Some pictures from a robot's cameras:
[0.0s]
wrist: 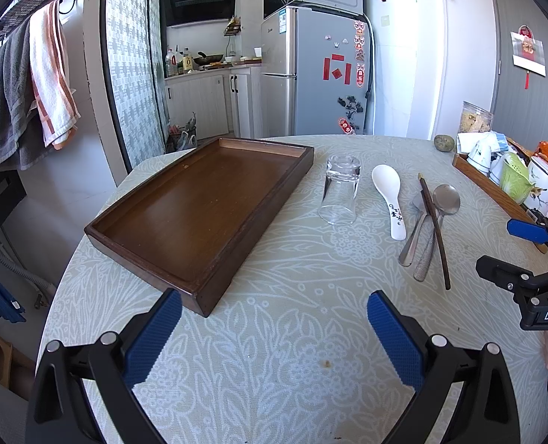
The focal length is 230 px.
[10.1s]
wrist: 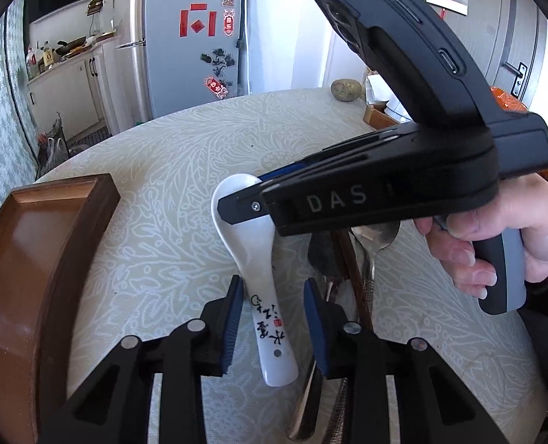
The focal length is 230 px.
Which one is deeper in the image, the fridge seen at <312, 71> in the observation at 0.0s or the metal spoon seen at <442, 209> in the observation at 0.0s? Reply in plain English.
Between the metal spoon seen at <442, 209> in the observation at 0.0s and the fridge seen at <312, 71> in the observation at 0.0s, the more distant from the lens is the fridge.
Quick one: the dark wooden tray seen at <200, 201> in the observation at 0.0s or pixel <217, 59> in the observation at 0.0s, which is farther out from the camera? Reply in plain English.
Between pixel <217, 59> in the observation at 0.0s and the dark wooden tray seen at <200, 201> in the observation at 0.0s, the more distant from the lens is pixel <217, 59> in the observation at 0.0s.
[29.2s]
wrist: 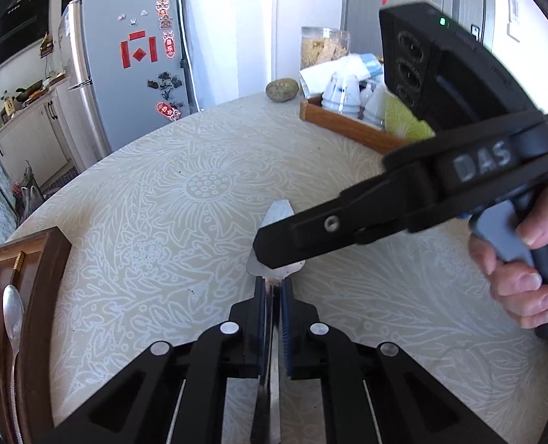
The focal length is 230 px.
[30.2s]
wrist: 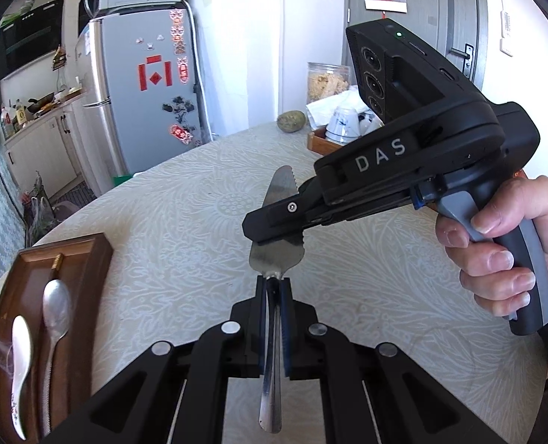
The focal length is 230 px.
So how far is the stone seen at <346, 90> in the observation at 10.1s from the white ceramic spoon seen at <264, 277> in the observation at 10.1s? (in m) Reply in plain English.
Straight-line distance, the stone seen at <346, 90> in the observation at 10.1s to the white ceramic spoon seen at <264, 277> in the observation at 10.1s: 0.367 m.
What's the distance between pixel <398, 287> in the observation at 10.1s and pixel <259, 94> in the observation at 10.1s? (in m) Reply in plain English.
A straight line from pixel <398, 287> in the observation at 10.1s to pixel <259, 94> in the observation at 10.1s would be 0.354 m long.
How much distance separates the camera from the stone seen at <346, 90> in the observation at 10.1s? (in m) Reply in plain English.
Seen from the camera, the stone seen at <346, 90> in the observation at 10.1s lies at a depth of 0.342 m.
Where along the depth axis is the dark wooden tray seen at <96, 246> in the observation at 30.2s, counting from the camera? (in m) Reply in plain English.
The image puts the dark wooden tray seen at <96, 246> in the observation at 30.2s at a depth of 0.177 m.
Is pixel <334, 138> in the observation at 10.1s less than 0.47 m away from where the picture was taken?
Yes.
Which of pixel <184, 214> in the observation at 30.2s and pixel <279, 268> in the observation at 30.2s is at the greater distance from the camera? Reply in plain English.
For pixel <184, 214> in the observation at 30.2s versus pixel <279, 268> in the observation at 30.2s, the deeper object is pixel <184, 214> in the observation at 30.2s.
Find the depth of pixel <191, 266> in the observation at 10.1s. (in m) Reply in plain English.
The distance between the lens and pixel <191, 266> in the observation at 10.1s is 0.135 m.
